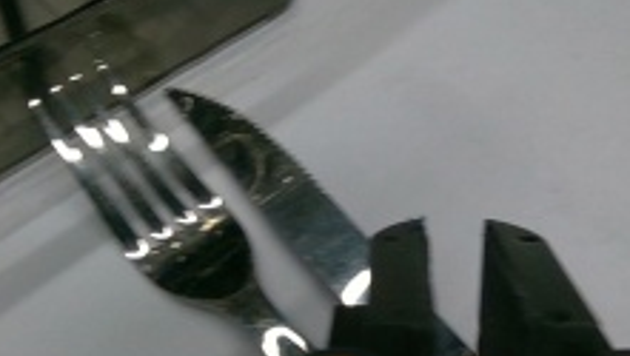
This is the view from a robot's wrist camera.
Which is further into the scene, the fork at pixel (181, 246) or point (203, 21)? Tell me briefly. Point (203, 21) is more distant.
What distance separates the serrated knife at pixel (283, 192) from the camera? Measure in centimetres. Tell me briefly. Maybe 15.6 centimeters.
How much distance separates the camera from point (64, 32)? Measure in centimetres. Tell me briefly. It's 14.9 centimeters away.
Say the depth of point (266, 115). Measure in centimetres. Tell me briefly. Maybe 17.3 centimeters.
